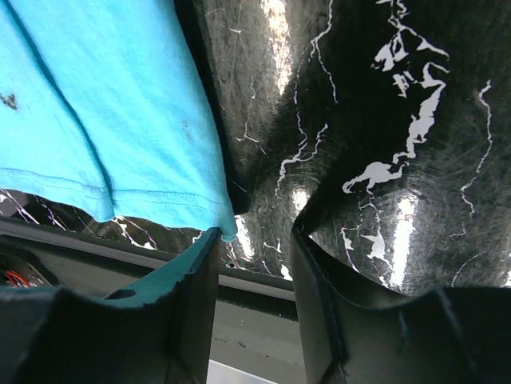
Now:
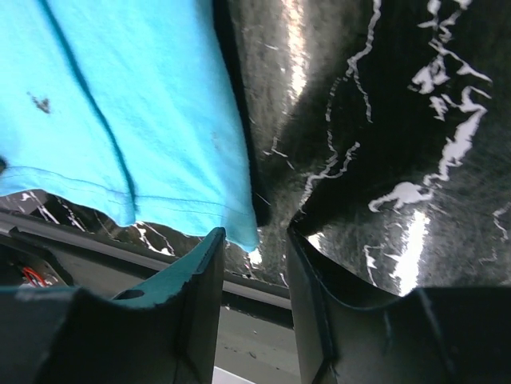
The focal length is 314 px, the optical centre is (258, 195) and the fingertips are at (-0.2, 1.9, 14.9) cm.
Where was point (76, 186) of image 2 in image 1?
[52, 184]
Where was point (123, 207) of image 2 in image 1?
[100, 202]
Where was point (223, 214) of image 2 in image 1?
[200, 205]
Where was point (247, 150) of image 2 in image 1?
[219, 137]
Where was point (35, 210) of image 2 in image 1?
[15, 212]
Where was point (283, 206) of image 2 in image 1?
[260, 192]
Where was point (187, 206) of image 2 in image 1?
[164, 198]
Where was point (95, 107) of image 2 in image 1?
[64, 100]
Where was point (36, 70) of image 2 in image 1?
[1, 64]
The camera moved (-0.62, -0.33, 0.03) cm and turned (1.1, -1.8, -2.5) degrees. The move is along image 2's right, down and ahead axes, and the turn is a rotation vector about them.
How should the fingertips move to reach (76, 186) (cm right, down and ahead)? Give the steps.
Same point in image 1: (52, 184)
Lens distortion: small
Without the rotation = (52, 184) rotated by (-1.1, 1.8, 2.5) degrees = (67, 182)
Parallax in x = 67 − 76 = -9 px, too small to triangulate
Estimated depth ≈ 20.1 cm
Right of the camera ≈ -11.8 cm
Down from the camera ≈ -0.6 cm
Offset = (right, down, depth) − fingertips = (-11.8, -0.6, 20.1) − (-0.2, 1.9, 14.9) = (-11.6, -2.5, 5.2) cm
Would the fingertips close on that exact spot? no
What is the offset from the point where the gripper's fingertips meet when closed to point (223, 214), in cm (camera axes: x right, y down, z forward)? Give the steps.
Same point in image 1: (200, 205)
Lens distortion: small
Without the rotation = (200, 205) rotated by (-1.1, 1.8, 2.5) degrees = (210, 209)
Parallax in x = 210 − 223 = -13 px
Pixels from centre = 210 − 258 = -48 px
Depth = (focal length × move right − pixels from centre × move ahead) / parallax = (314 × (-0.62) − (-48) × 0.03) / (-13) = (-194.68 − (-1.44)) / (-13) = -193.24 / (-13) = 14.9 cm
Right of the camera = (x − centre x) × depth / focal length = (223 − 258) × 14.9 / 314 = -1.7 cm
Down from the camera = (y − centre y) × depth / focal length = (214 − 195) × 14.9 / 314 = 0.9 cm
Offset = (right, down, depth) − fingertips = (-1.7, 0.9, 14.9) − (-0.2, 1.9, 14.9) = (-1.5, -1.0, 0.0) cm
Would the fingertips close on that exact spot? maybe
